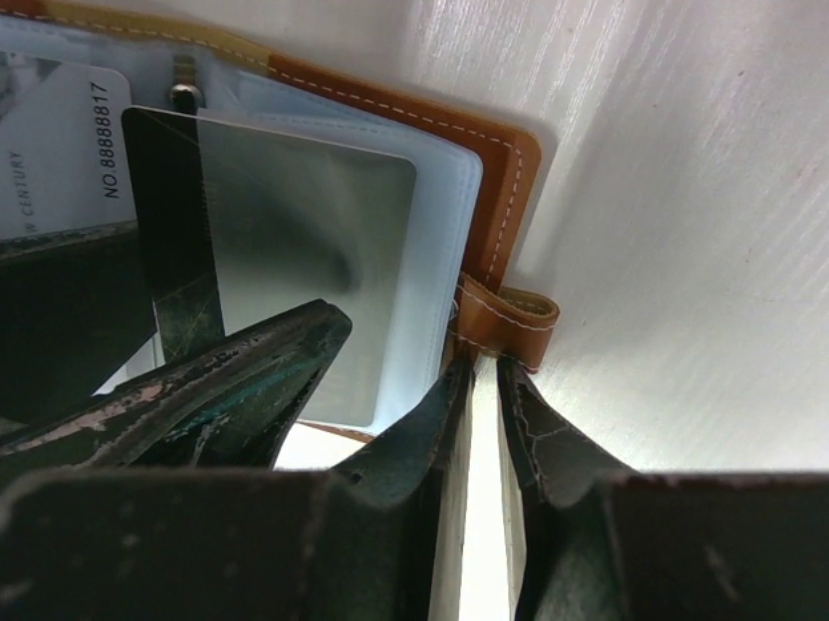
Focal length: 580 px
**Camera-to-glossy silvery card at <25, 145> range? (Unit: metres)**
0.113 m or so.

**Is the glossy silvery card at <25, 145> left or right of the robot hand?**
Should be left.

